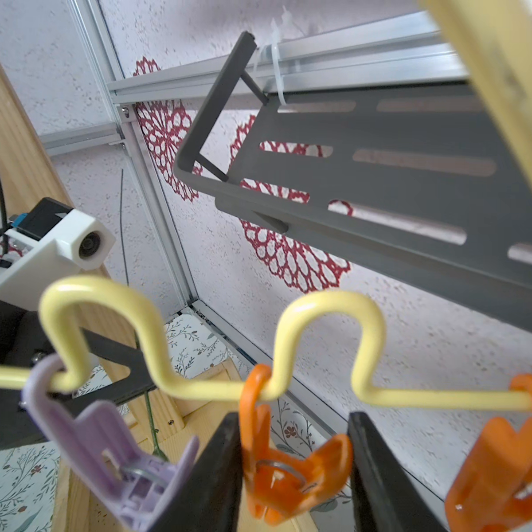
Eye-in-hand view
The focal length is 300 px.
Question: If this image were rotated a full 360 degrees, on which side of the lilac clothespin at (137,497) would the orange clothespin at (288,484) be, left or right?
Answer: Right

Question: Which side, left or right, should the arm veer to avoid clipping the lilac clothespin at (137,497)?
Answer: Right

